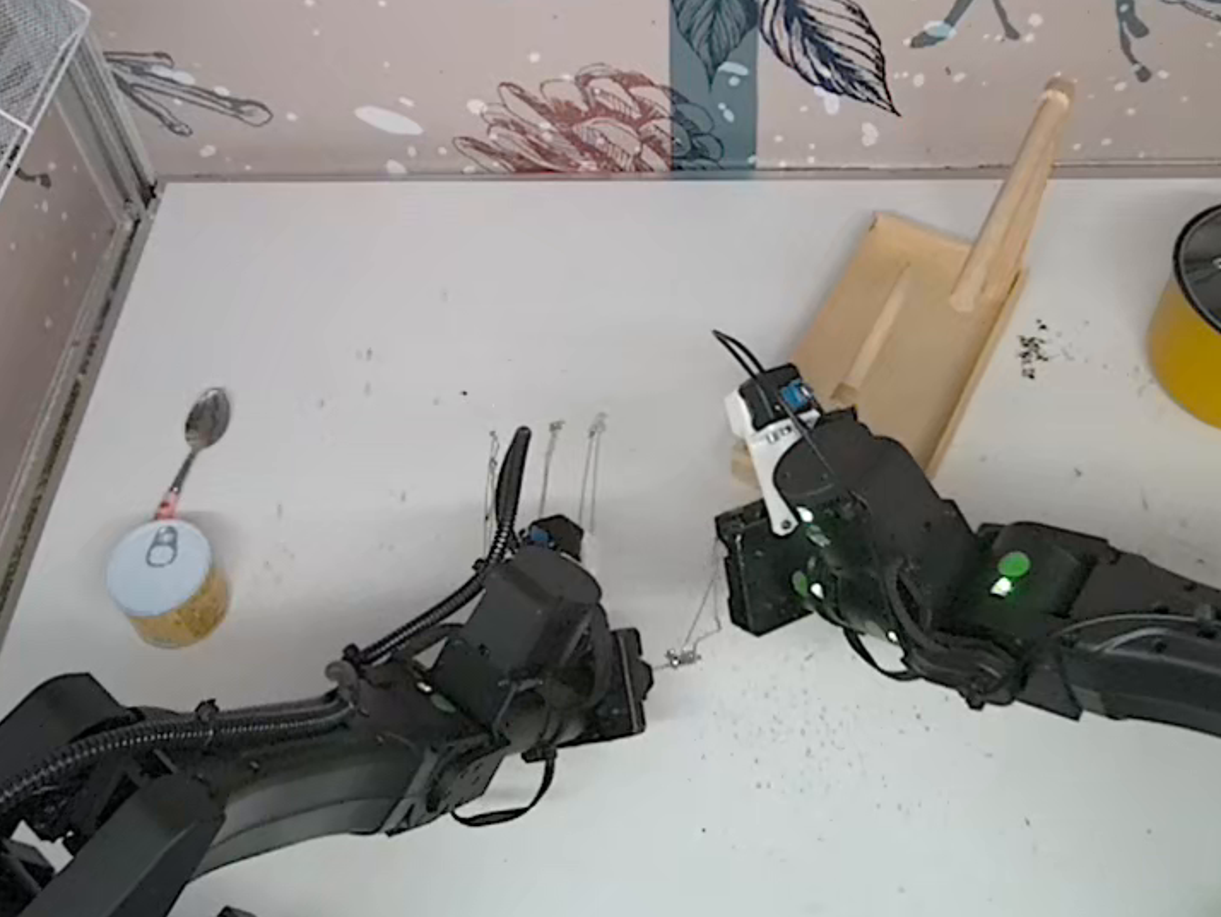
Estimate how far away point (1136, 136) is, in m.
1.24
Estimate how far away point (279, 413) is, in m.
1.06
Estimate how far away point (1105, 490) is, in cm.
99.9
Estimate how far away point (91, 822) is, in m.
0.49
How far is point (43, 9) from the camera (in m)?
0.94
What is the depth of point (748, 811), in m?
0.85
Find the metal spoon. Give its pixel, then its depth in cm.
(207, 416), 103.7 cm
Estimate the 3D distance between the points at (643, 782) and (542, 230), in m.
0.55
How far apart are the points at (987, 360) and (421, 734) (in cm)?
61.7
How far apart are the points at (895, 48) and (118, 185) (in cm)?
77.4
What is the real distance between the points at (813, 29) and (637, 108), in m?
0.19
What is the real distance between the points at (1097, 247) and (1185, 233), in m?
0.17
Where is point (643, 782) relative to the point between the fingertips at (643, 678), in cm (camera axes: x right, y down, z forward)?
0.0, 6.3, -3.1
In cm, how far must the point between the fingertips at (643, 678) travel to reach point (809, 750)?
12.7
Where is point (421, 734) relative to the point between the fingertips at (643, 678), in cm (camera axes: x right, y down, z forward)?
-11.0, -5.4, -26.2
